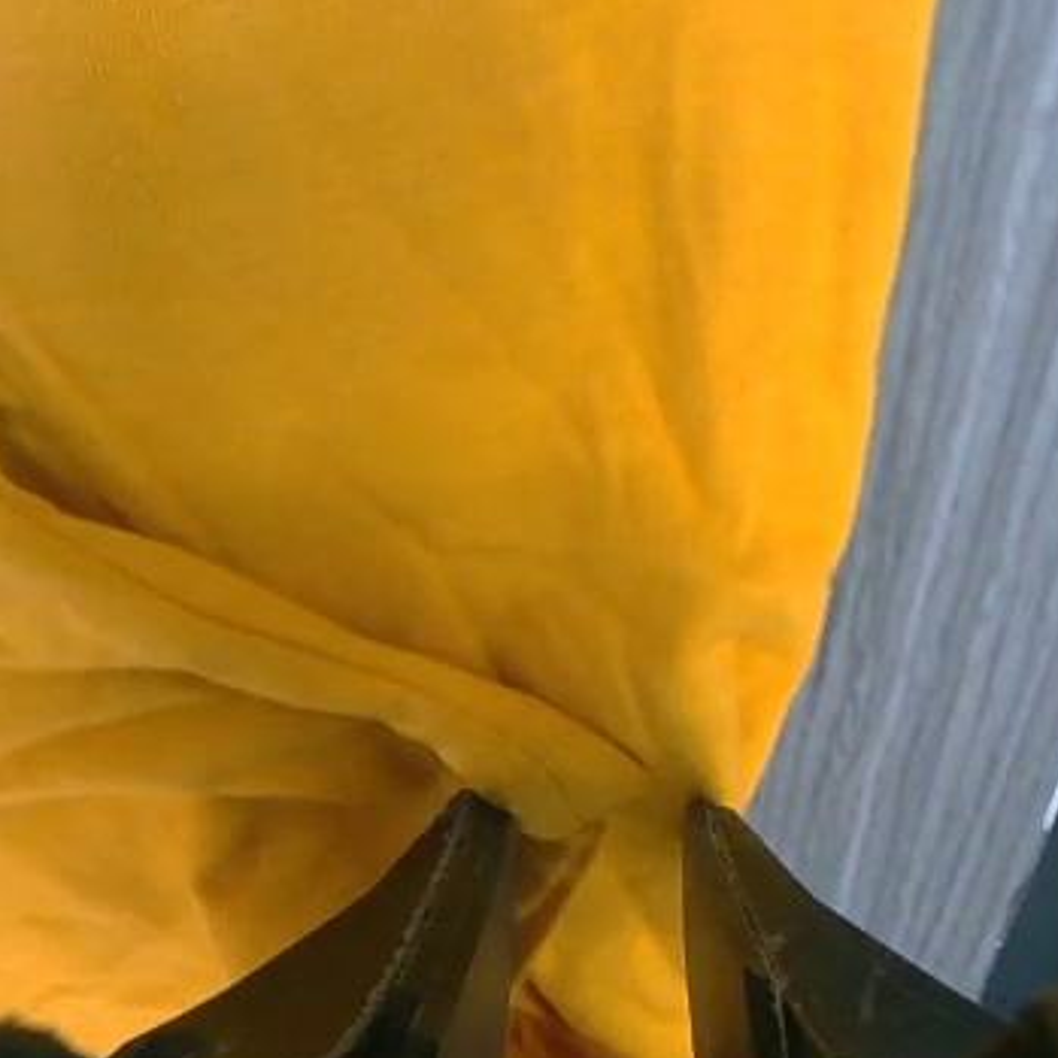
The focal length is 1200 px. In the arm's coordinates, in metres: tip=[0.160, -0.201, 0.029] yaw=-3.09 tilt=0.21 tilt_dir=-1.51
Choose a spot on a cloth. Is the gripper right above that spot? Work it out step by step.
Cloth: pixel (259, 398)
Spot straight below the gripper: (594, 811)
Error right in the picture ≈ -0.035 m
Error up in the picture ≈ 0.052 m
Picture right, in the arm's axes = (cos(yaw), sin(yaw)) = (cos(-3.09), sin(-3.09)) = (-0.999, -0.052)
Picture up, in the arm's axes = (-sin(yaw), cos(yaw)) = (0.052, -0.999)
Move = error right * picture right + error up * picture up = -0.035 * (-0.999, -0.052) + 0.052 * (0.052, -0.999) = (0.038, -0.050) m
New position = tip + move = (0.160, -0.201) + (0.038, -0.050) = (0.198, -0.251) m
Length of the move = sqrt(0.038^2 + (-0.050)^2) = 0.063 m
Lined up (within 0.02 m)? 0.063 >= 0.02, so no
